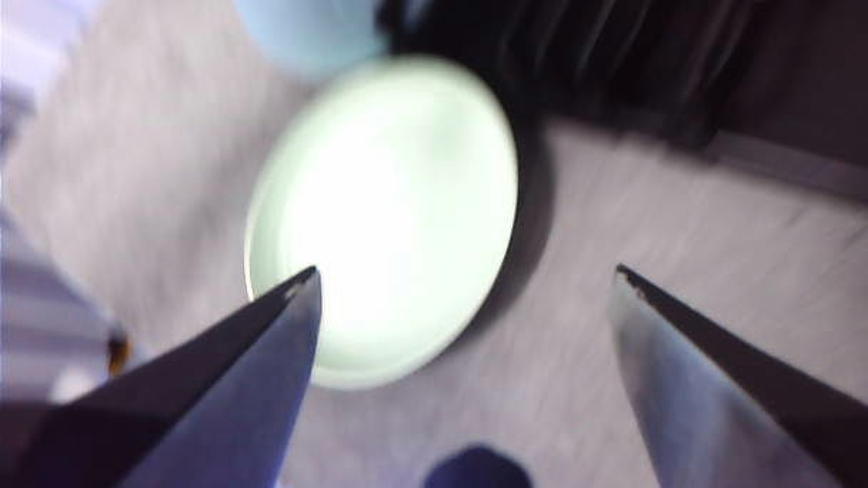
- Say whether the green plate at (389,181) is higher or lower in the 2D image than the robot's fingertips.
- In the 2D image, the green plate at (389,181) appears higher than the robot's fingertips.
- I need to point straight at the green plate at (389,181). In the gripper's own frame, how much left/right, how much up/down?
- The gripper should go 5.2 centimeters to the left and 9.6 centimeters down.
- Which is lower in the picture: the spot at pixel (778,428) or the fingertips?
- The spot at pixel (778,428) is lower in the picture.
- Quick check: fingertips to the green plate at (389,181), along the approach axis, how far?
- Roughly 27.5 centimeters.
